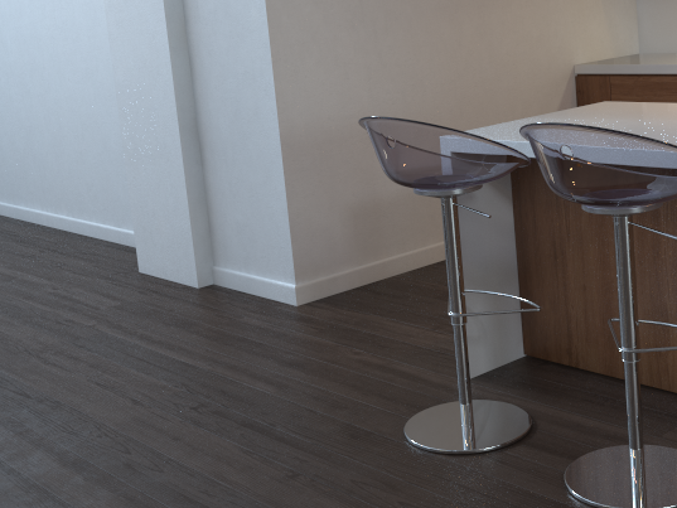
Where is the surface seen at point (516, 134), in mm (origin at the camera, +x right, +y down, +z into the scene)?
(588, -395, 3651)

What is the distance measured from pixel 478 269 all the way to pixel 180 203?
209 centimetres

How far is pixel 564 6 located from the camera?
597 centimetres

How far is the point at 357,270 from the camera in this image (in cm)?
528

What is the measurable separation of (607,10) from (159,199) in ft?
8.89

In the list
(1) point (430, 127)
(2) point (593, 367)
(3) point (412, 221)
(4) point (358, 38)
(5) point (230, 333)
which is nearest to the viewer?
(1) point (430, 127)

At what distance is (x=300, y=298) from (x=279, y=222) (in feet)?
1.16

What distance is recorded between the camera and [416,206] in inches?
215

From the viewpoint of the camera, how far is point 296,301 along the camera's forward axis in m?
5.08

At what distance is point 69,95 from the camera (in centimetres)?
696

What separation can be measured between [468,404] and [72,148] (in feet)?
14.1

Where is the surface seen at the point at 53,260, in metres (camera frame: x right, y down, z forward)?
(-1.62, 0.03, 6.56)

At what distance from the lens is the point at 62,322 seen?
5246 mm

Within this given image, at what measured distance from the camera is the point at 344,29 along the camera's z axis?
5069mm

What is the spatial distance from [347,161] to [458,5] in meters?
1.03

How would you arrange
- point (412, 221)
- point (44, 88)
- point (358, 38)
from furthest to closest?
point (44, 88) → point (412, 221) → point (358, 38)

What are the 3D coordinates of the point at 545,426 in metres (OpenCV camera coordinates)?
(0.64, 0.53, 3.47)

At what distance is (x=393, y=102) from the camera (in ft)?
17.4

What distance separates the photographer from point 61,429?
3.92 metres

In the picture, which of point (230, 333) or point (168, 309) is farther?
point (168, 309)

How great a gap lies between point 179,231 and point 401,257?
1110 mm

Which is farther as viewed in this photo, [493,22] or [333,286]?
[493,22]

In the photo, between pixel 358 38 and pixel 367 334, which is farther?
pixel 358 38
